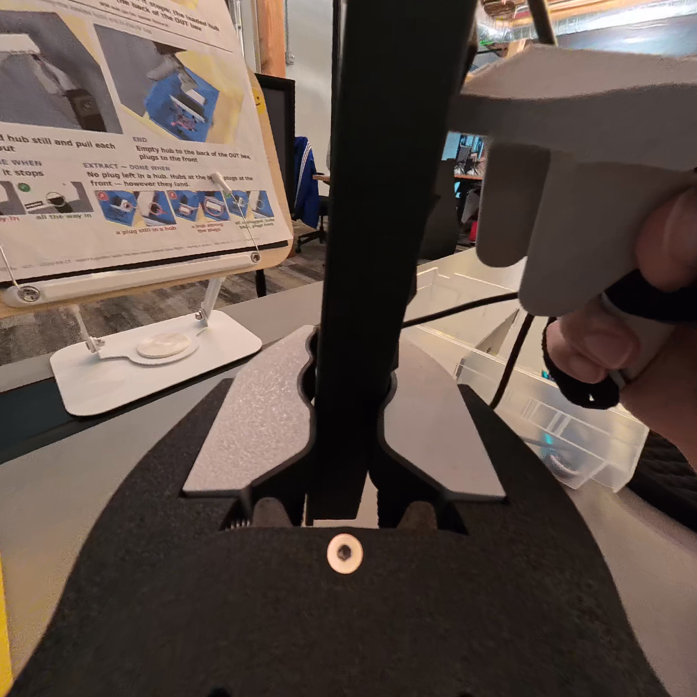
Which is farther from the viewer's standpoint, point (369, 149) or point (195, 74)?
point (195, 74)

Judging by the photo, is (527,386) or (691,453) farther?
(527,386)

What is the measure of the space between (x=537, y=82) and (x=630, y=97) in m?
0.017

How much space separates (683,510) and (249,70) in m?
0.615

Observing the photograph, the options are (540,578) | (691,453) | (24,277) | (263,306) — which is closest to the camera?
(540,578)

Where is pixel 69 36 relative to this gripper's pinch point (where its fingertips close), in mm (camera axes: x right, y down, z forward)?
(-221, -241, 89)

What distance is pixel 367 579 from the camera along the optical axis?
46 millimetres

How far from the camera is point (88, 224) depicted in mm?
249

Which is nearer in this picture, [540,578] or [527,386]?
[540,578]

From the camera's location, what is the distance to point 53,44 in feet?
0.747

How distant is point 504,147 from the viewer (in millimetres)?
100

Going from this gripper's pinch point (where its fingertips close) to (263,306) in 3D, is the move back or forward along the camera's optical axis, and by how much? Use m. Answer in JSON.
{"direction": "forward", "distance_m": 0.404}

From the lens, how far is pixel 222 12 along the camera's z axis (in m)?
0.314

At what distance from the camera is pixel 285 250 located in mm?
386

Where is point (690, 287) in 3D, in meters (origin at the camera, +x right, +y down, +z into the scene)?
(0.086, -0.015, 0.074)

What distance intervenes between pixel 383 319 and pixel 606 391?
120 mm

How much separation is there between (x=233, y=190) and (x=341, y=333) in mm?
335

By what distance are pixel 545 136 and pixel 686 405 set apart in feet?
0.378

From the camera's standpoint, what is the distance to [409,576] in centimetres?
4.7

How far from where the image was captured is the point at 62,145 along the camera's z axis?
0.235 meters

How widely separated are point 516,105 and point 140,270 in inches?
12.43

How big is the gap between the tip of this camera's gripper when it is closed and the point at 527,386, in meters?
0.203

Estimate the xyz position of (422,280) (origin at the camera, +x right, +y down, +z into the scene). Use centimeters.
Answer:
(11.7, -10.7, 46.4)

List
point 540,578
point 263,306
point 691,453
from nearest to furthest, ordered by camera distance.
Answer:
point 540,578 → point 691,453 → point 263,306

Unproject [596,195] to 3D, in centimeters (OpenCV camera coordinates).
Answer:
(6.0, -3.7, 7.0)

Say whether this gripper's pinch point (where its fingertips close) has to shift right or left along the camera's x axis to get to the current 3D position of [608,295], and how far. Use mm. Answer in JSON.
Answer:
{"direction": "right", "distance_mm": 80}

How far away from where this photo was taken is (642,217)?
0.239ft
